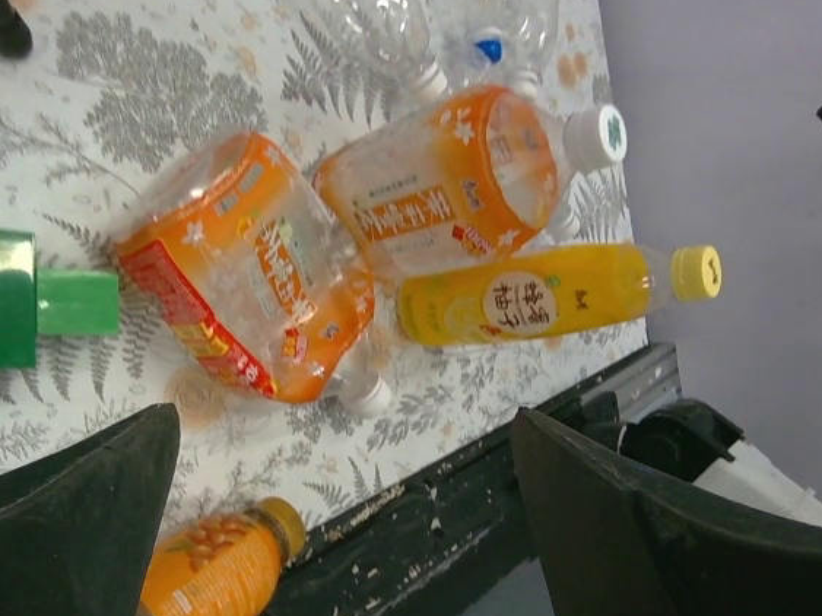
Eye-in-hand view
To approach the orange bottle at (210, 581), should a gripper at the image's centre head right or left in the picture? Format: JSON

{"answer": "left"}

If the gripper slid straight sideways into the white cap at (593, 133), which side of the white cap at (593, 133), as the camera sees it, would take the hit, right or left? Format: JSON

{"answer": "left"}

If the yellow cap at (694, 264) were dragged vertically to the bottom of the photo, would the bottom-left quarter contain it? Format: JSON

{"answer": "no"}

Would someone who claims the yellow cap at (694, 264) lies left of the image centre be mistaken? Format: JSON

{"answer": "yes"}

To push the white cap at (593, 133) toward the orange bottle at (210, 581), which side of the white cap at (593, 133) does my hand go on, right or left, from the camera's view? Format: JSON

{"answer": "right"}

